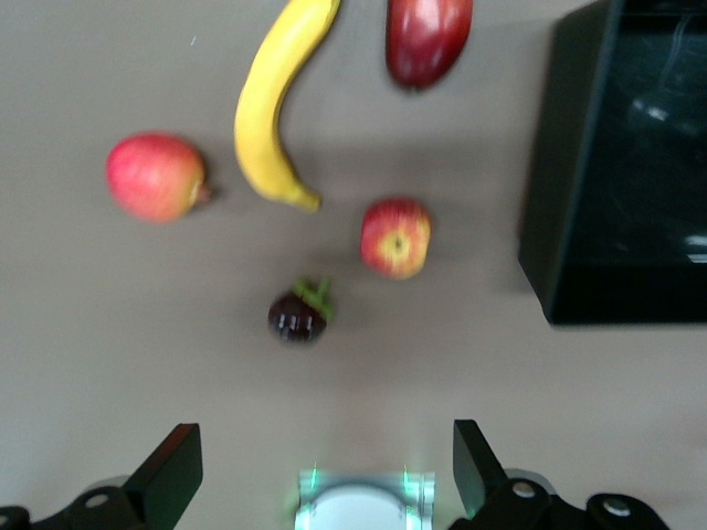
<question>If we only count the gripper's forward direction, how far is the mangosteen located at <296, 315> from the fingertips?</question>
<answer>269 millimetres.</answer>
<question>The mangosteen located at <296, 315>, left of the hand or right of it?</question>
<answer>Left.</answer>
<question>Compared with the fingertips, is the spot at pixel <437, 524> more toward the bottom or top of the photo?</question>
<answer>Bottom.</answer>
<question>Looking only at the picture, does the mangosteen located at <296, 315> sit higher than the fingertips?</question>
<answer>Yes.</answer>
